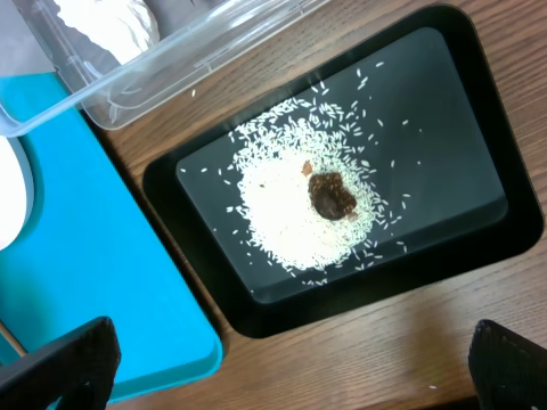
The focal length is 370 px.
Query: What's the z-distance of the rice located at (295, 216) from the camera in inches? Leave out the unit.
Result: 13.0
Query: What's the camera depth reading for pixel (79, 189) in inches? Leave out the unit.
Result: 14.9
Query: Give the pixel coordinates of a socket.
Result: not in view
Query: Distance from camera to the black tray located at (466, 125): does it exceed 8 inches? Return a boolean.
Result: true
